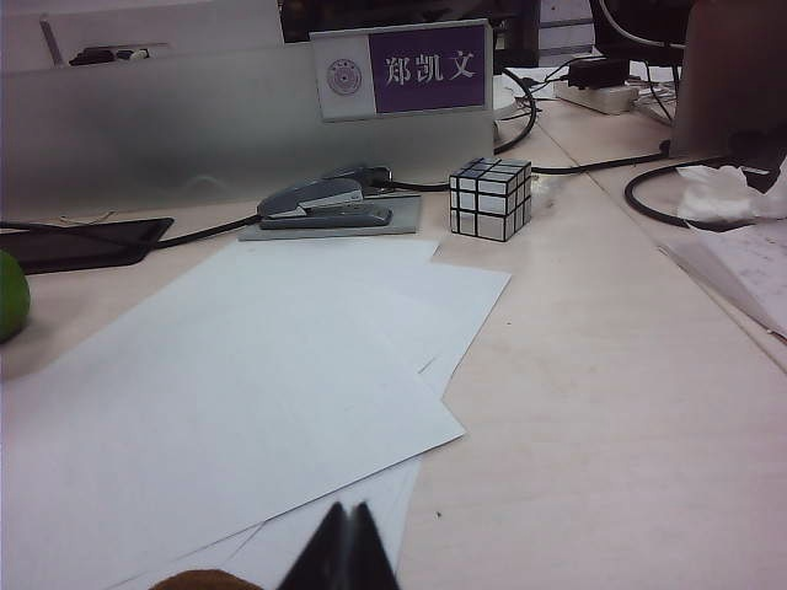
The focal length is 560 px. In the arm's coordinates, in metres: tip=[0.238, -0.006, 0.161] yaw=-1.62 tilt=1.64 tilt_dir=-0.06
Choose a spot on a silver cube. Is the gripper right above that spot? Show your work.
Silver cube: at (490, 196)
Going straight down, the gripper lands: below the picture
Error right in the picture ≈ 0.073 m
Error up in the picture ≈ 0.414 m
Picture right, in the arm's axes = (cos(yaw), sin(yaw)) = (cos(-1.62), sin(-1.62)) = (-0.049, -0.999)
Picture up, in the arm's axes = (-sin(yaw), cos(yaw)) = (0.999, -0.049)
Move = error right × picture right + error up × picture up = 0.073 × (-0.049, -0.999) + 0.414 × (0.999, -0.049) = (0.410, -0.093) m
New position = tip + move = (0.238, -0.006) + (0.410, -0.093) = (0.648, -0.099) m
Distance to move = √(0.410² + (-0.093)²) = 0.420 m
Lined up (within 0.02 m)? 0.420 ≥ 0.02, so no
